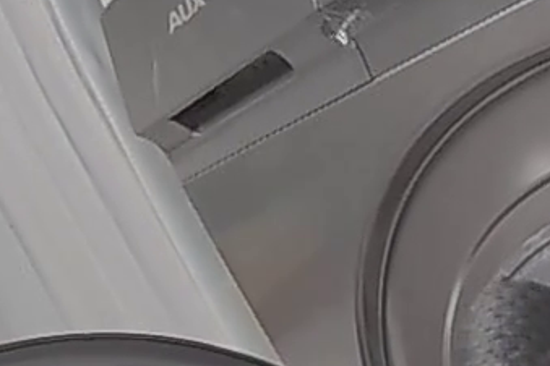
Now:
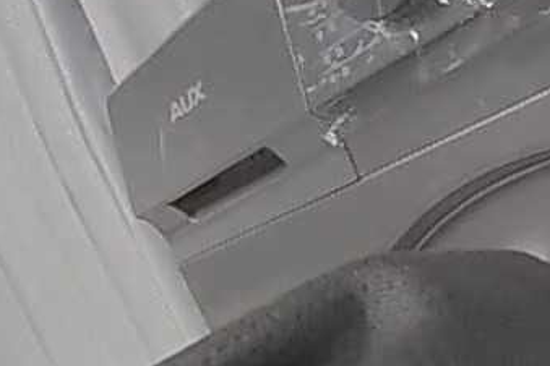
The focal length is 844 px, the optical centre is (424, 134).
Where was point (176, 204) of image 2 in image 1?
[177, 119]
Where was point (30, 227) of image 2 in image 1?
[24, 162]
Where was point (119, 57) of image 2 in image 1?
out of view
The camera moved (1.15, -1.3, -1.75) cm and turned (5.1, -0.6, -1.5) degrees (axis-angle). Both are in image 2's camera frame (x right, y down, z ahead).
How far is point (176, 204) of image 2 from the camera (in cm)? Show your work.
Match in image 1: (177, 119)
Lens distortion: too large to triangulate
Estimated depth ≈ 51.8 cm
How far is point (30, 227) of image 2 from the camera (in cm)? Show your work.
Match in image 1: (24, 162)
Lens distortion: too large to triangulate
Estimated depth ≈ 170.7 cm
